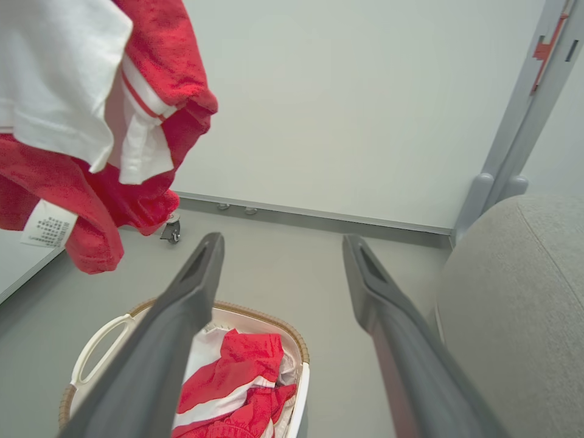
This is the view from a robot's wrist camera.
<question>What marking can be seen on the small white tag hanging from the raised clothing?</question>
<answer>The tag has small lines of dark printed text on it.</answer>
<question>What's the distance from my viewpoint to point (341, 364)? (in m) Roughly is fine. Tell me briefly.</question>
<answer>The z-distance from the camera to point (341, 364) is 0.56m.</answer>
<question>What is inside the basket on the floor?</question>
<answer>Red and white clothing</answer>
<question>How far does the camera sit from the spot @ (230, 390)? (in m) Roughly is fine. Use a full sentence.</question>
<answer>Relative to the camera, the spot @ (230, 390) sits at a depth of 0.40m.</answer>
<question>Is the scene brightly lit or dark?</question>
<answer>The scene is brightly and evenly lit.</answer>
<question>For this image, is the camera closer to point (397, 248) or not, when compared with the seat @ (553, 316)?</question>
<answer>No.</answer>
